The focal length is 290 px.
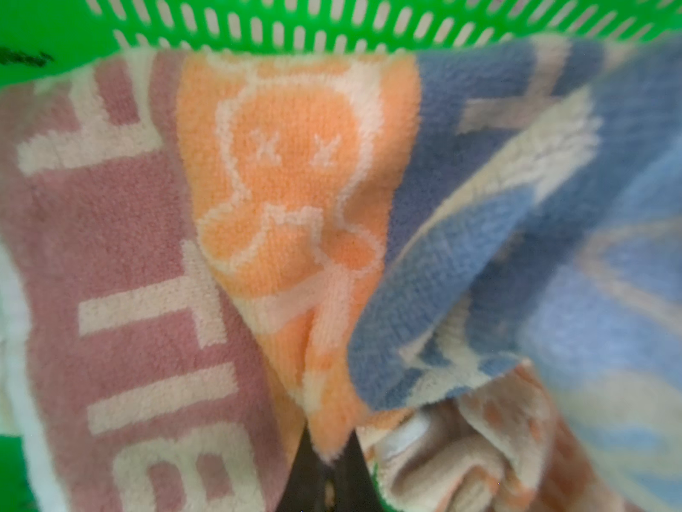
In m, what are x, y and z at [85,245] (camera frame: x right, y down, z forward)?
(-0.073, -0.003, 0.078)

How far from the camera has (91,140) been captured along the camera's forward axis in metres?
0.075

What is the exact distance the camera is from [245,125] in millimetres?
73

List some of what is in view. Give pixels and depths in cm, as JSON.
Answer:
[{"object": "crumpled fleecy striped towel", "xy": [141, 265], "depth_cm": 8.1}]

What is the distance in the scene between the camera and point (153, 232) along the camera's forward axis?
0.265 feet

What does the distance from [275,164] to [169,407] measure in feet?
0.250

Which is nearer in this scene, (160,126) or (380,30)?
(160,126)

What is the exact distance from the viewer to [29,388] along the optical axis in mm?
77

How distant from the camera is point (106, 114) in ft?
0.248

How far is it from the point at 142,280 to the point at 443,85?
9.5 centimetres

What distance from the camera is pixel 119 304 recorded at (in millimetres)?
81

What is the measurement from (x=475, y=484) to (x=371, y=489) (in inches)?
2.39

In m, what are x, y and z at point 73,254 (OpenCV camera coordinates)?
(-0.076, -0.001, 0.078)

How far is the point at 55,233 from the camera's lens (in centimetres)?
7.6

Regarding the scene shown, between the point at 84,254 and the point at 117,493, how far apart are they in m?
0.068

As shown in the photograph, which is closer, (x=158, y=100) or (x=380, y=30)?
(x=158, y=100)

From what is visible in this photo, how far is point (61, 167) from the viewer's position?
0.074 metres
